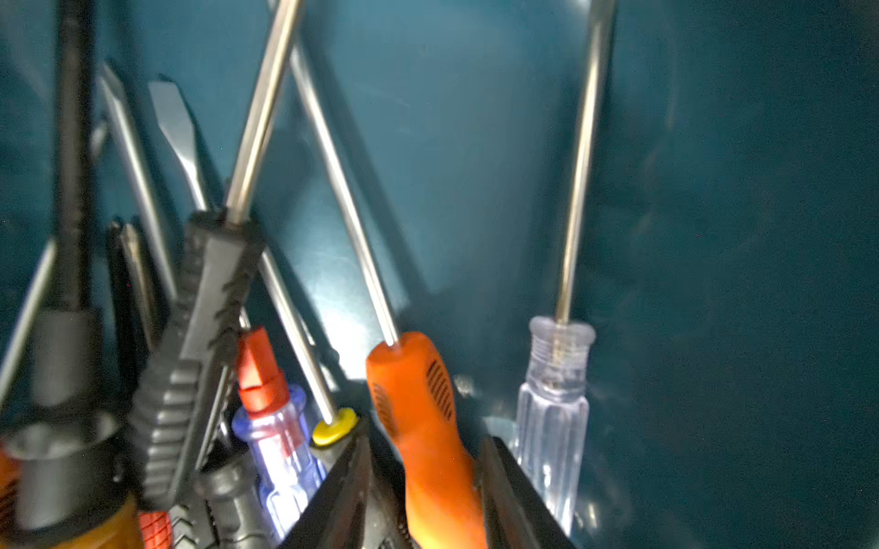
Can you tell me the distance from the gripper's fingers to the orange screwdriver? 1.9 centimeters.
